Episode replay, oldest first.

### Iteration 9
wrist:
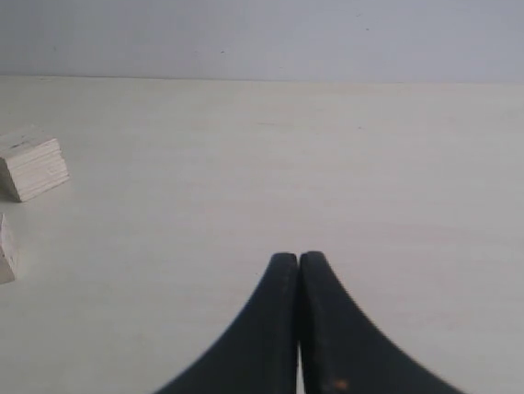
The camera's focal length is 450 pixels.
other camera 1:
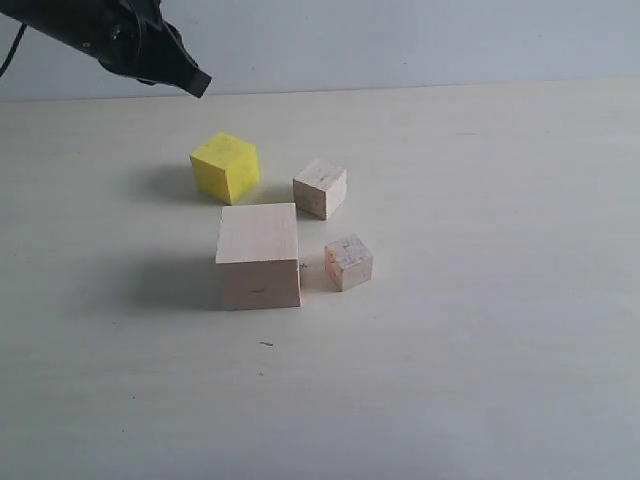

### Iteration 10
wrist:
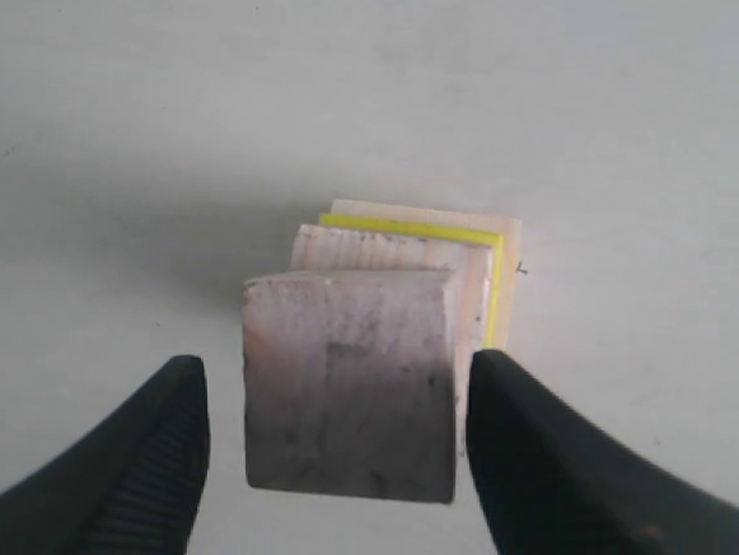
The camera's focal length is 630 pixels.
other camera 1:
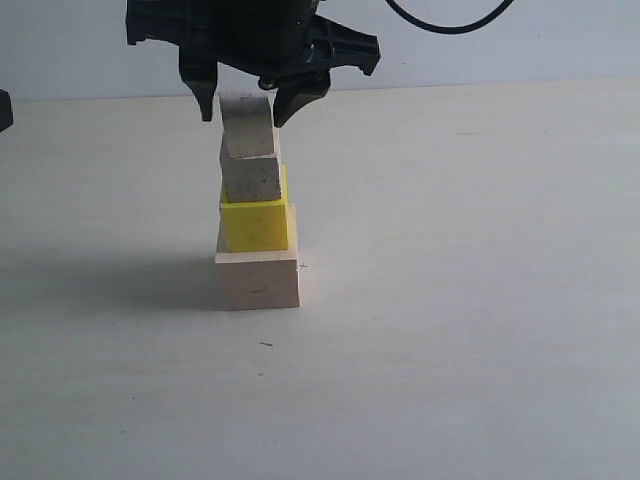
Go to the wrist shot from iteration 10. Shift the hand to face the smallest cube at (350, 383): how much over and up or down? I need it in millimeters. The move is 2 mm to the right and 4 mm up.
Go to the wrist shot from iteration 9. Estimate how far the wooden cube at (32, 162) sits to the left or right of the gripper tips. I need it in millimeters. Looks like 241 mm to the left.
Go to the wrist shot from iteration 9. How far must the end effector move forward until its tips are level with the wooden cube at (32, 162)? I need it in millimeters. Roughly 301 mm.
